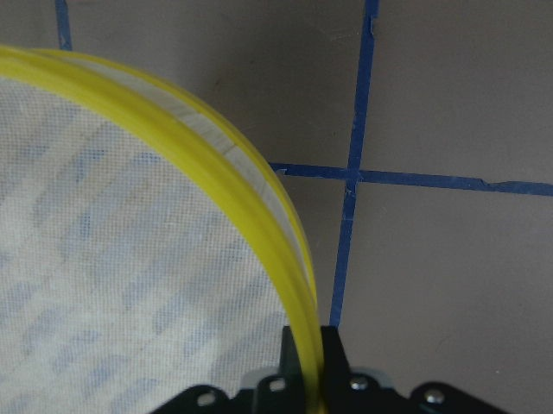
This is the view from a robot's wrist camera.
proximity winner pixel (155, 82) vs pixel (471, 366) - pixel (155, 82)
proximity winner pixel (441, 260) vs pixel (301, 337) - pixel (301, 337)
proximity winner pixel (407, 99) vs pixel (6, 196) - pixel (6, 196)
